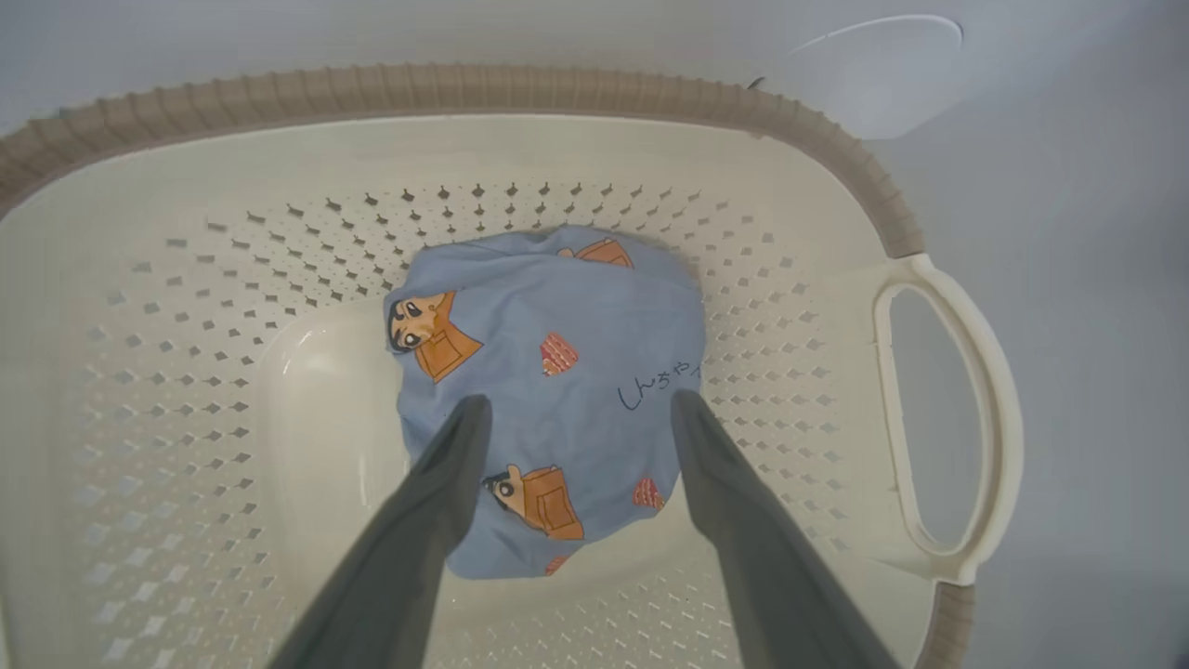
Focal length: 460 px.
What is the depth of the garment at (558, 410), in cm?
21.3
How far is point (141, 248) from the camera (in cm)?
12.9
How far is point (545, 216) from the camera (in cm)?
19.1
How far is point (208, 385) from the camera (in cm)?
18.7
